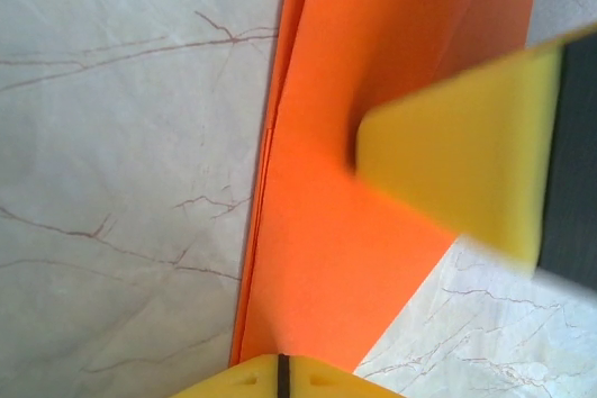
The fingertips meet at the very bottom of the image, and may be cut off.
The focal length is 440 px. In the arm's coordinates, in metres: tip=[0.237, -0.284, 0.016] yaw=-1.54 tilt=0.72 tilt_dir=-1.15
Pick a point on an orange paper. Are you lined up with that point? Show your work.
Orange paper: pixel (382, 19)
Spot straight below the gripper: (274, 375)
Error right in the image: about 0.028 m
Error up in the image: about 0.075 m
Image right, in the arm's axes = (cos(yaw), sin(yaw)) = (cos(-1.54), sin(-1.54)) = (0.031, -1.000)
Image up, in the arm's axes = (-sin(yaw), cos(yaw)) = (1.000, 0.031)
Move = error right * image right + error up * image up = 0.028 * (0.031, -1.000) + 0.075 * (1.000, 0.031) = (0.076, -0.026) m
Target = tip + move = (0.237, -0.284) + (0.076, -0.026) = (0.313, -0.310) m
Distance to move = sqrt(0.076^2 + (-0.026)^2) = 0.080 m
Lined up (within 0.02 m)? 0.080 >= 0.02, so no
